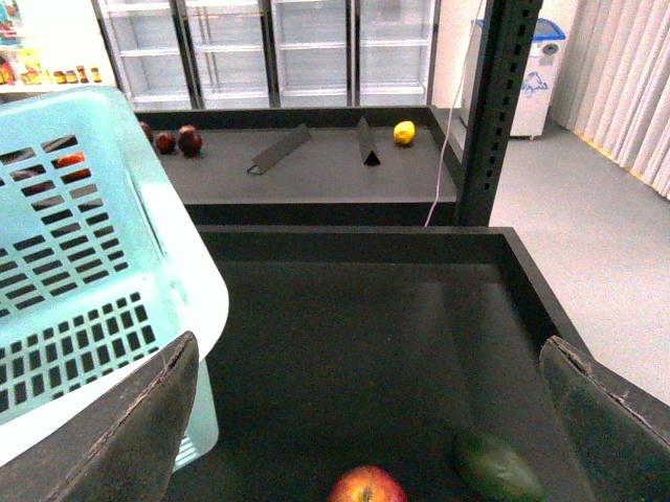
Give a pixel on the dull green oval fruit, and its distance along the optical axis in mm. Not visible? Then just say NOT_FOUND. (497, 464), 419 millimeters
From where this photo was taken, how far away is the spot at (418, 347)? Tell me briefly. Depth: 625 millimeters.
